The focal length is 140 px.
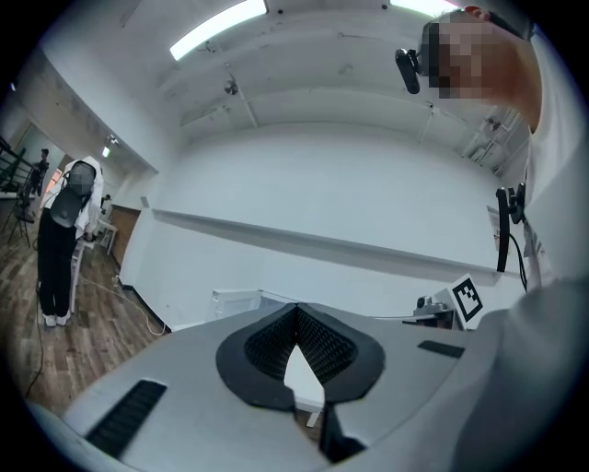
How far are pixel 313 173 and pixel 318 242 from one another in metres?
0.668

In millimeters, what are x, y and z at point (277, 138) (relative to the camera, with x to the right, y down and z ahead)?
(-240, -1257, 1598)

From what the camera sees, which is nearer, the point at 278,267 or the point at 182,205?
the point at 278,267

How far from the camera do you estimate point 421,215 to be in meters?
0.940

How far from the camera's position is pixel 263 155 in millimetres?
1519

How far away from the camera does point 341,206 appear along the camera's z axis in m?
1.100

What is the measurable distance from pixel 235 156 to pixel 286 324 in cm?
208.0

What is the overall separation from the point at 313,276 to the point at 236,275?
0.716 m

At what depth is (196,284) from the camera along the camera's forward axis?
1264 mm

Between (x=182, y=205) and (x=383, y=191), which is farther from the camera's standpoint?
(x=182, y=205)

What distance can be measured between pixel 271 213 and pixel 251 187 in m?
0.415

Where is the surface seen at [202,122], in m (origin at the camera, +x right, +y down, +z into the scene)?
(-1.657, -2.013, 1.794)

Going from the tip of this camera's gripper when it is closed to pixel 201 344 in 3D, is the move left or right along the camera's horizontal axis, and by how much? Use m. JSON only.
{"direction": "left", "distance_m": 0.054}

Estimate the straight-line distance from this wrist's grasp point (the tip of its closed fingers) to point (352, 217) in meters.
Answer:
1.058

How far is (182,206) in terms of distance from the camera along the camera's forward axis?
1517 mm

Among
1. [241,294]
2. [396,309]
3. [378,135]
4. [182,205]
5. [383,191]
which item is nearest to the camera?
[241,294]

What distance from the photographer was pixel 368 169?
1183mm

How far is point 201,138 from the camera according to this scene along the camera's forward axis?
2162 millimetres

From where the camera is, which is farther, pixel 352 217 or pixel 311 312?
pixel 352 217

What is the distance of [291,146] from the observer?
1.488 m

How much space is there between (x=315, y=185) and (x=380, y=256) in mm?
837

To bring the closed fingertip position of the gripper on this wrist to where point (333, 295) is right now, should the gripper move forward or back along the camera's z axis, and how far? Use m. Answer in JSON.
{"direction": "forward", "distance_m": 0.900}

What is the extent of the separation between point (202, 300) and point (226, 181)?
1350mm

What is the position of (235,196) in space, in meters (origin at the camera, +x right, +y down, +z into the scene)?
(-0.635, -0.398, 1.360)

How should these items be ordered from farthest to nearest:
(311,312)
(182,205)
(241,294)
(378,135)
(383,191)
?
1. (182,205)
2. (378,135)
3. (383,191)
4. (241,294)
5. (311,312)

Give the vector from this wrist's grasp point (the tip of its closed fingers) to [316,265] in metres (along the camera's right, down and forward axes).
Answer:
(0.159, 0.196, 1.012)

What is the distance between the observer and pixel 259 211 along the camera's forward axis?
4.041ft
